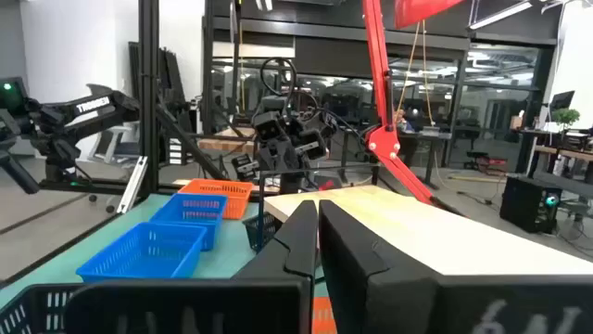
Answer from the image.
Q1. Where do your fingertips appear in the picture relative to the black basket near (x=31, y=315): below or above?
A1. above

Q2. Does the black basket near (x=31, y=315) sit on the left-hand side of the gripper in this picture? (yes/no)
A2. yes

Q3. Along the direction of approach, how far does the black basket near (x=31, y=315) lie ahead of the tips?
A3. approximately 13.4 centimetres

